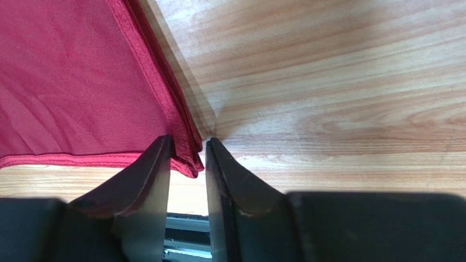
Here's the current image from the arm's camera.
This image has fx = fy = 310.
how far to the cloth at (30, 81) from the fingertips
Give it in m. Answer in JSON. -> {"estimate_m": 0.093}
